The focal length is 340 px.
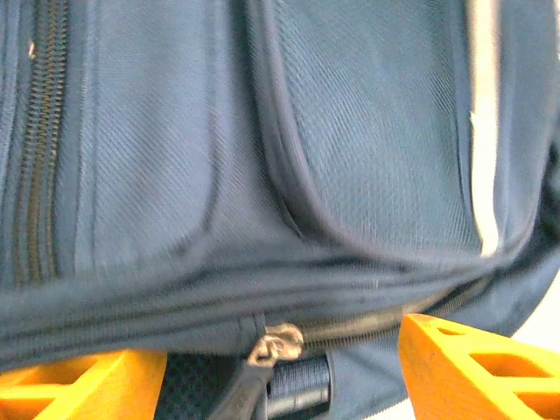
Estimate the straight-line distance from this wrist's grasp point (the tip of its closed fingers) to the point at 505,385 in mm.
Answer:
53

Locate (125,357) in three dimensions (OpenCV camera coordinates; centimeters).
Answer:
(-3.3, 3.2, 7.3)

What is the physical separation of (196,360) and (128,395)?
0.025 meters

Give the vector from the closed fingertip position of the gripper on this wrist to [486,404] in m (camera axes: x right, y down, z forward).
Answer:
(0.034, -0.002, -0.038)

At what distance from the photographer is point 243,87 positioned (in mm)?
96

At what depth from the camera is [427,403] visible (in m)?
0.078

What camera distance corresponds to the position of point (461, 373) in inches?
2.47

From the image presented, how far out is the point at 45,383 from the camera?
6.7cm

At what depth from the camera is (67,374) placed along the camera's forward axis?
7.1cm

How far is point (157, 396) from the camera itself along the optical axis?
89 millimetres

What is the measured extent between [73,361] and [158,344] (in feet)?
0.057

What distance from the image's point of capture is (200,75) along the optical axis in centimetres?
9.1

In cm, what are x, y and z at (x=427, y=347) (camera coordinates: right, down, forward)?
(3.4, 3.2, 7.7)

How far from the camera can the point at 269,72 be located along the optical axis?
0.093 meters

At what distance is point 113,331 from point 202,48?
7.4 centimetres

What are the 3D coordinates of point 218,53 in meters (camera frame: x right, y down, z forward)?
(-0.016, -0.042, 0.093)

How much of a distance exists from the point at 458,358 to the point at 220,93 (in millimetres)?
84

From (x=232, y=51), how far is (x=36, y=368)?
3.45 inches

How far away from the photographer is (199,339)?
3.33 inches
